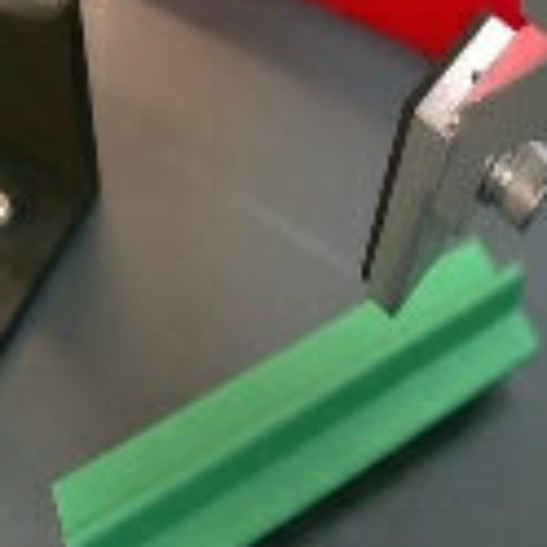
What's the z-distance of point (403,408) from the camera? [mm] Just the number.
213
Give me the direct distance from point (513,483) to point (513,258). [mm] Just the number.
65
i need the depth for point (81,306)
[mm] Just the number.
236
